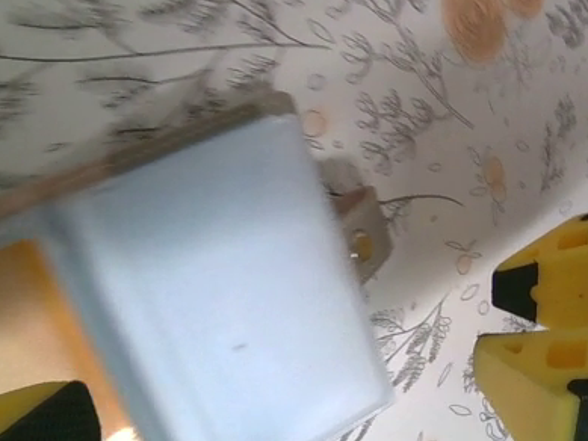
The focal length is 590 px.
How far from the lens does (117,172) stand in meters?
0.15

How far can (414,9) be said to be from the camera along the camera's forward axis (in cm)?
21.6

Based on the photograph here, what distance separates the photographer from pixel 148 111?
16.2 cm

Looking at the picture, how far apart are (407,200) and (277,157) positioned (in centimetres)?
6.7

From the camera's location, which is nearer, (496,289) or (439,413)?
(496,289)

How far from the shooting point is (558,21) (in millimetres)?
270

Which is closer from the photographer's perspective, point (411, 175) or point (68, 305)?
point (68, 305)

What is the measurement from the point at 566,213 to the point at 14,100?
238mm

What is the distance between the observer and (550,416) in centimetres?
13.3

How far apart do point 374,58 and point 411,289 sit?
8.6 centimetres

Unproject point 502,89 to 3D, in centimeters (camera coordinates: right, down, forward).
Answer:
(9.1, -5.7, 24.6)

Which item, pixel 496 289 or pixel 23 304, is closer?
pixel 23 304

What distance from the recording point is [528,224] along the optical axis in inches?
10.13

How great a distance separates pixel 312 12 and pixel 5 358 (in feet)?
0.43

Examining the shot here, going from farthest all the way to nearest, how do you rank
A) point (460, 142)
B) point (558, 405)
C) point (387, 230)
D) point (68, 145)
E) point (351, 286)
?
point (460, 142) > point (387, 230) > point (351, 286) > point (68, 145) > point (558, 405)

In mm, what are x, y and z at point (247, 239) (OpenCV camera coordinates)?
(-13, 5, 166)

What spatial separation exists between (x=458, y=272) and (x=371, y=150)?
0.07m

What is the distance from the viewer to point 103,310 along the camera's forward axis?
14.7 centimetres

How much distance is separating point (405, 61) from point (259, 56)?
0.207 feet

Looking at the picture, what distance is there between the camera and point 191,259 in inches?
6.24

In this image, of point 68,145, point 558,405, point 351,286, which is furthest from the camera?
point 351,286

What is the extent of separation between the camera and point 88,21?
0.15 meters

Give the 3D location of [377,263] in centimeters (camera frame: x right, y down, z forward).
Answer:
(2.9, 1.5, 20.4)
